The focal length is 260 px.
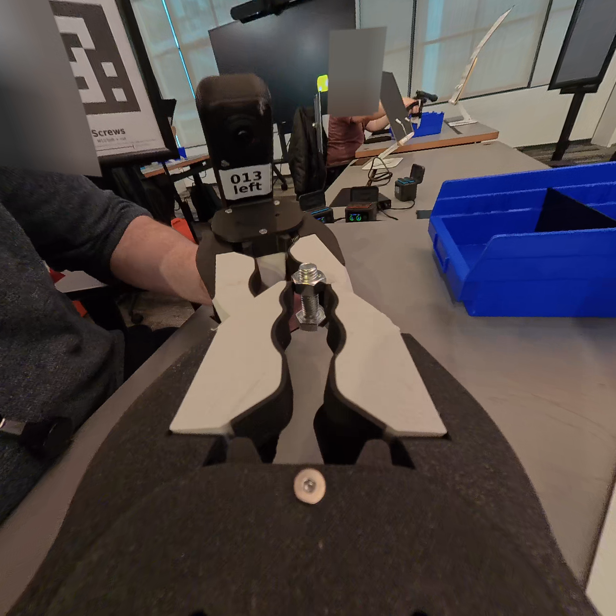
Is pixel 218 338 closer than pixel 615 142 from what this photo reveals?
Yes

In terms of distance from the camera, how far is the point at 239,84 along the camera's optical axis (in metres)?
0.150

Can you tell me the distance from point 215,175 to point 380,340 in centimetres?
17.3

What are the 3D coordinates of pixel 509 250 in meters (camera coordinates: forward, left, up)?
(0.229, -0.178, 0.051)

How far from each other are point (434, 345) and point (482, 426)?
225mm

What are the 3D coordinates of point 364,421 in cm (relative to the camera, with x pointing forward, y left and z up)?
(6.5, -1.4, -2.8)

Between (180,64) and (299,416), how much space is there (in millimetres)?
6263

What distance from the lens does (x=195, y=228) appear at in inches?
131.59

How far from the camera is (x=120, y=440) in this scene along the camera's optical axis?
5.9 centimetres

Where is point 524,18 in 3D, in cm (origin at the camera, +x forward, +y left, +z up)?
(322.7, -270.6, 361.5)

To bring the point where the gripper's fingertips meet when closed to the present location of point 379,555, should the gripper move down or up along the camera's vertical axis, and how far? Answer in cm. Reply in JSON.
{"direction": "down", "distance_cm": 5.0}

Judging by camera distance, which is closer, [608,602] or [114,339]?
[608,602]

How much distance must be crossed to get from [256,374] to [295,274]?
7.2 cm

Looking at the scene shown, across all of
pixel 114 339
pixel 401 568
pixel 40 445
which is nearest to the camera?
pixel 401 568

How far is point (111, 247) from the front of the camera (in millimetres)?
347

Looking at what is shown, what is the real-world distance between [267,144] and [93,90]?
0.587 metres

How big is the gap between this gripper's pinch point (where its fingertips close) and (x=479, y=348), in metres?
0.212

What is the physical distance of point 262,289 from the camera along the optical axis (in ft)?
0.663

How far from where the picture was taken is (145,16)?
13.403ft

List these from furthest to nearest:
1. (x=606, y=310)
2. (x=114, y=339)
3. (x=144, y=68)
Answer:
1. (x=144, y=68)
2. (x=114, y=339)
3. (x=606, y=310)

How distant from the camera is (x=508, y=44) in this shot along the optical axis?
339.0cm

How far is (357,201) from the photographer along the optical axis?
699mm

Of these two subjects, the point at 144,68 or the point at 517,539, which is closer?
the point at 517,539

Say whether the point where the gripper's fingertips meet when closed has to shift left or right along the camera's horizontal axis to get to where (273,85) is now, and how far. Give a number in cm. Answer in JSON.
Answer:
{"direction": "left", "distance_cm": 41.9}

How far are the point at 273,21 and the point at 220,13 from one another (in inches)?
76.52

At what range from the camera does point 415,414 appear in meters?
0.067

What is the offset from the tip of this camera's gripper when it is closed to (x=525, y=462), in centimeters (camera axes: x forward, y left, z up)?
(3.3, -14.7, -11.6)
